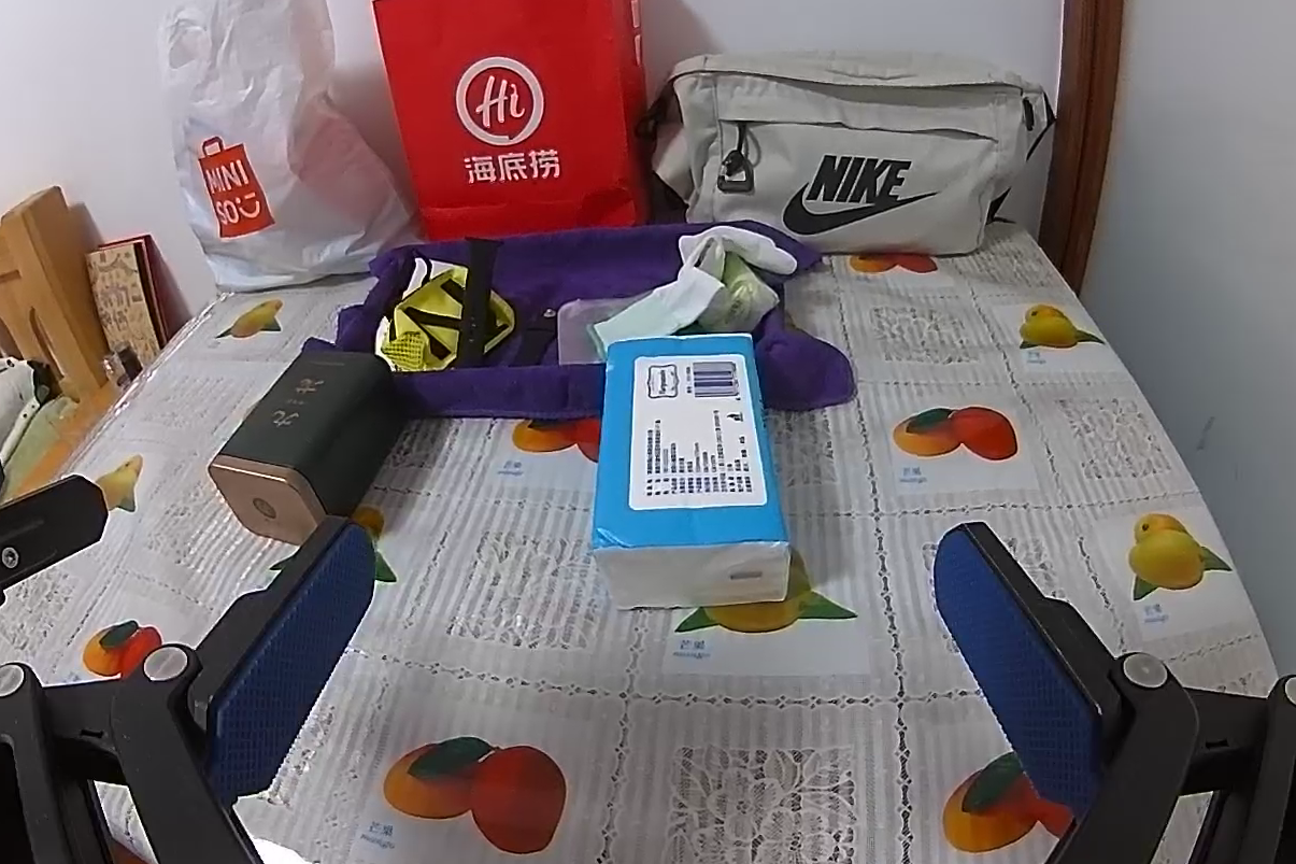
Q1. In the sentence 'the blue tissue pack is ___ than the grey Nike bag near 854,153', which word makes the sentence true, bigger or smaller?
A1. Smaller

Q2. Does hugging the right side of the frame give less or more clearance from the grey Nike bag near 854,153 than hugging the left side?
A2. Less

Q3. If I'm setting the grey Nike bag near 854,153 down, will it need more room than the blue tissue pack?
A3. Yes

